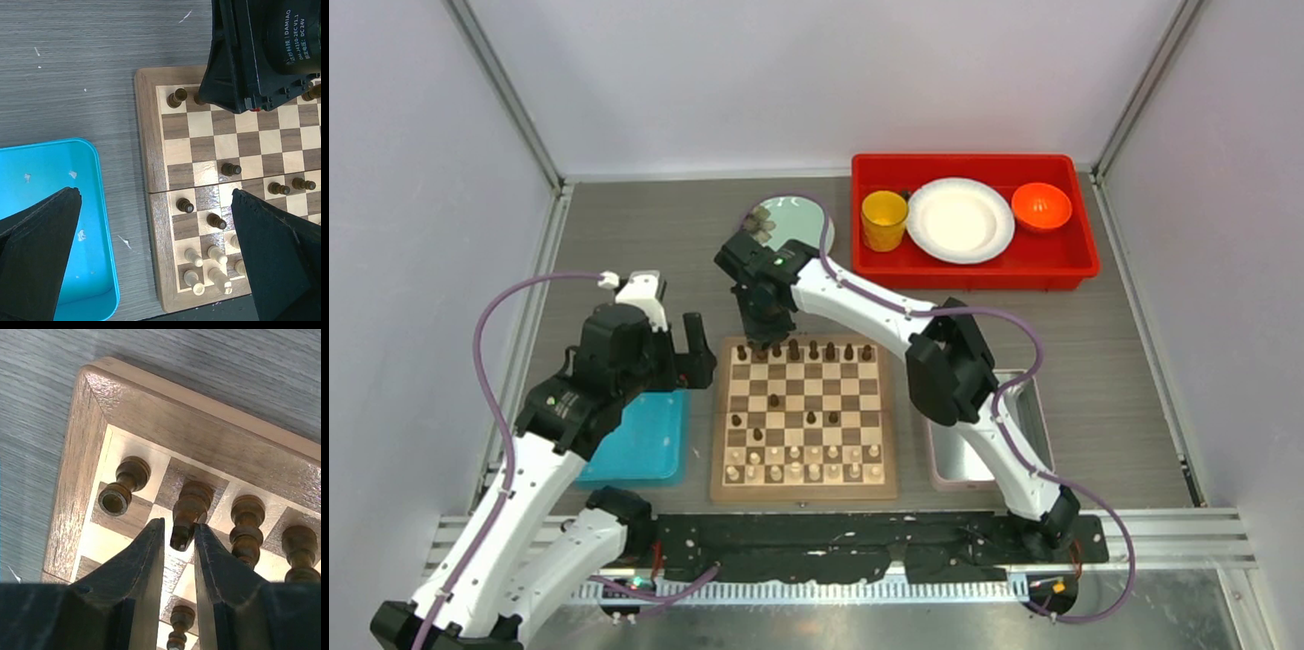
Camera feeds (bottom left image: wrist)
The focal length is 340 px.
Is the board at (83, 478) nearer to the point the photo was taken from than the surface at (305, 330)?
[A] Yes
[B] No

B

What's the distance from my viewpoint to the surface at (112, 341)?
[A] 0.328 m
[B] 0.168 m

B

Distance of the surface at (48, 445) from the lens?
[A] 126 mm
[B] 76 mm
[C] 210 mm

C

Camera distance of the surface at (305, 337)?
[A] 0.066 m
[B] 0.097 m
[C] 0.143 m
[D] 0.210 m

C

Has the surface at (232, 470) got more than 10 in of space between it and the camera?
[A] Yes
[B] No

B

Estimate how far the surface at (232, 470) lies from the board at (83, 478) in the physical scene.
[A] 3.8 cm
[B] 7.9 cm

B

